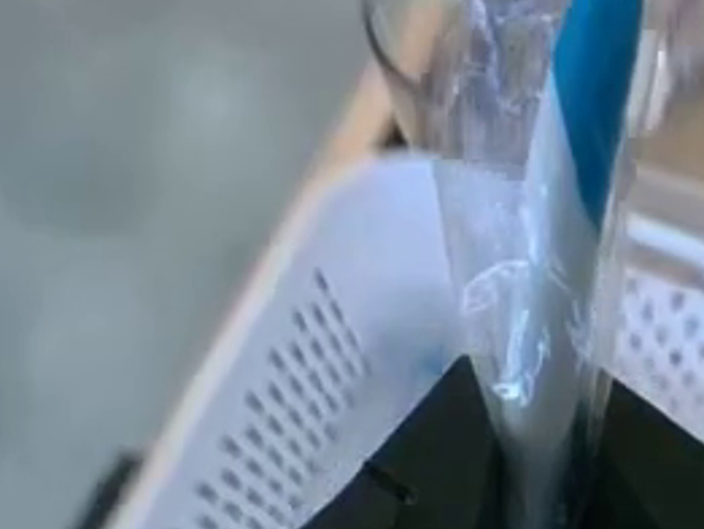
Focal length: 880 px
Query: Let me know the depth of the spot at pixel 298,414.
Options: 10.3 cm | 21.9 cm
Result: 21.9 cm
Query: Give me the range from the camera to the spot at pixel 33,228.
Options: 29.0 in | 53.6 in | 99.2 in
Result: 53.6 in
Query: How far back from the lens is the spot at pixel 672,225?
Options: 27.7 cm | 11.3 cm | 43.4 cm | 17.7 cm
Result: 27.7 cm
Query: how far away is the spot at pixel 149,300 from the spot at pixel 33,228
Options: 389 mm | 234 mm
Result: 234 mm
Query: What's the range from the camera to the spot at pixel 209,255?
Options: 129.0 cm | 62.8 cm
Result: 129.0 cm
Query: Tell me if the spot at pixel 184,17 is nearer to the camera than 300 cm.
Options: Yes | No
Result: Yes
